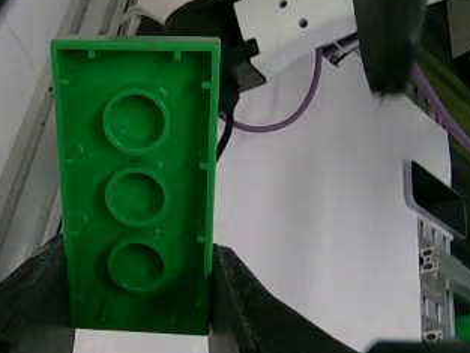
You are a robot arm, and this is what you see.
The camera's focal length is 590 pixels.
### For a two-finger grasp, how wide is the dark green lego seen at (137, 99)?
3 centimeters

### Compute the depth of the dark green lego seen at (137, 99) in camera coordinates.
12 centimeters

